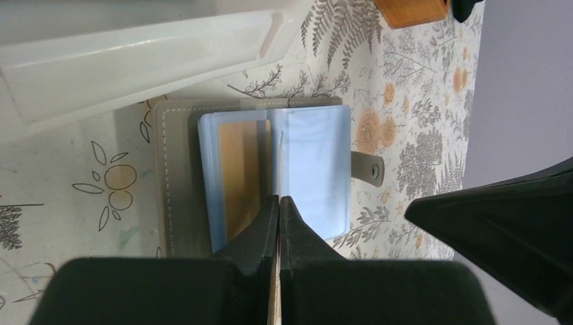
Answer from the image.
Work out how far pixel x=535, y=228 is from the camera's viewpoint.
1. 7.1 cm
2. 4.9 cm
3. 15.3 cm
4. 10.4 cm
3.
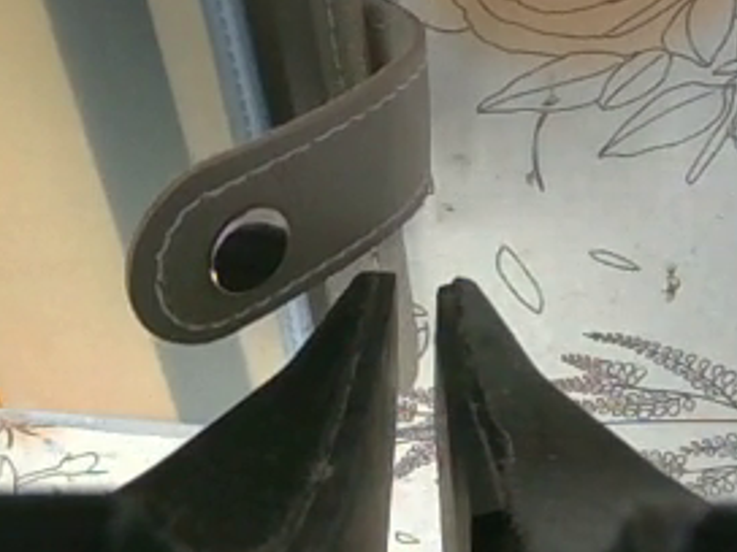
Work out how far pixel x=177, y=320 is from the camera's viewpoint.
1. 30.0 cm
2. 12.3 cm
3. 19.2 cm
2.
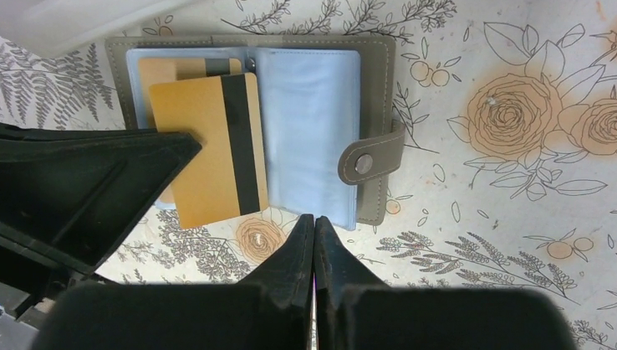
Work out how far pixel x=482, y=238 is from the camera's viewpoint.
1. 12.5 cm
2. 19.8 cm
2.
